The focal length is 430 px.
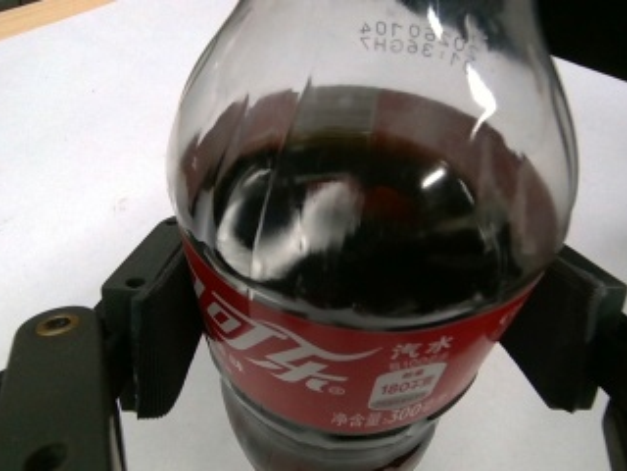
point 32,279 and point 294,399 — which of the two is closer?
point 294,399

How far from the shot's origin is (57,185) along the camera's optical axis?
0.804 ft

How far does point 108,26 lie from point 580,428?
0.436 metres

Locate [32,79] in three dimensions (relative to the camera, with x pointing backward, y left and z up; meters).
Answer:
(-0.307, 0.206, 0.114)

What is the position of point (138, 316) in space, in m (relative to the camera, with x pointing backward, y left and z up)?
(-0.073, 0.030, -0.014)

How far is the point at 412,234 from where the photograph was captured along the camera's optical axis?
2.44 inches

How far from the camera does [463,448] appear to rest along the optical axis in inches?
6.76

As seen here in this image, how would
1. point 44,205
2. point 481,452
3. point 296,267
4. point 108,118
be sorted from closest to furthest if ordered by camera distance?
1. point 296,267
2. point 481,452
3. point 44,205
4. point 108,118

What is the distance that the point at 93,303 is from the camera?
200mm

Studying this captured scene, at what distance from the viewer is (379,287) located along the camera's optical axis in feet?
0.200

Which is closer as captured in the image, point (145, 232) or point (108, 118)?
point (145, 232)

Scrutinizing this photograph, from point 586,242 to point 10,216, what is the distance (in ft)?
1.073

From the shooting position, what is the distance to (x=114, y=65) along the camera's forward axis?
0.328 metres

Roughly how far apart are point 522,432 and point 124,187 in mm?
238

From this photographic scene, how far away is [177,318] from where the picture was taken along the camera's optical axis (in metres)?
0.083

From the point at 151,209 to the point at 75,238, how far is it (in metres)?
0.042

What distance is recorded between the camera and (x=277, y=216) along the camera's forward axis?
63 mm
